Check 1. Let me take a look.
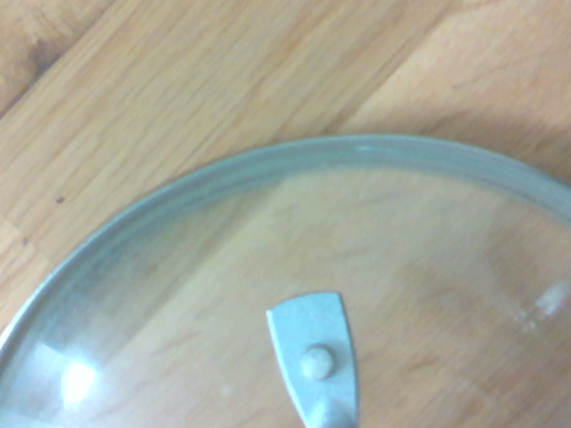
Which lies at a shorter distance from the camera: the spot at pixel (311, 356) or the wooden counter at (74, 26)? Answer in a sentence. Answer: Of the spot at pixel (311, 356) and the wooden counter at (74, 26), the shallower in depth is the spot at pixel (311, 356).
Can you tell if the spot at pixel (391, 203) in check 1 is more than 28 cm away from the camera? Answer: No
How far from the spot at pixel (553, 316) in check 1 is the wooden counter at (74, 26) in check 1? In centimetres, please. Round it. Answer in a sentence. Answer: The distance separating the wooden counter at (74, 26) in check 1 and the spot at pixel (553, 316) in check 1 is roughly 11 cm.
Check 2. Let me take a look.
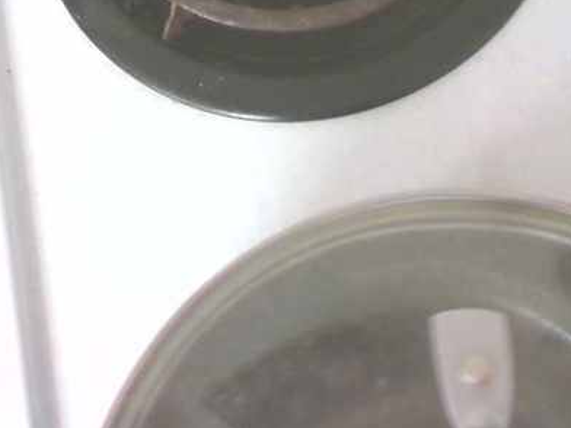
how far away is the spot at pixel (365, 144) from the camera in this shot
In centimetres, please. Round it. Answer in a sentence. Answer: The camera is separated from the spot at pixel (365, 144) by 29 cm.
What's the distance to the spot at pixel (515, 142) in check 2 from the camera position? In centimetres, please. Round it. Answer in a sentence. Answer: The spot at pixel (515, 142) in check 2 is at a depth of 29 cm.
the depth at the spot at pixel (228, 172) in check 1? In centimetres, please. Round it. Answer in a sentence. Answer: The camera sees the spot at pixel (228, 172) in check 1 at a depth of 18 cm.
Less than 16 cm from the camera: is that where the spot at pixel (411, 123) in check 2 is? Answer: No
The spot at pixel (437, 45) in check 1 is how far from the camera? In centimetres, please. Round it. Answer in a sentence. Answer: Looking through the camera, the spot at pixel (437, 45) in check 1 is about 18 cm away.
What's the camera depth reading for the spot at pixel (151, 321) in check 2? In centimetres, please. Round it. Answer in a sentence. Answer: By my estimate, the spot at pixel (151, 321) in check 2 is 28 cm from the camera.
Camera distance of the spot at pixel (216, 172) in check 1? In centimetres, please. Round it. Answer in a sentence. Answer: By my estimate, the spot at pixel (216, 172) in check 1 is 18 cm from the camera.
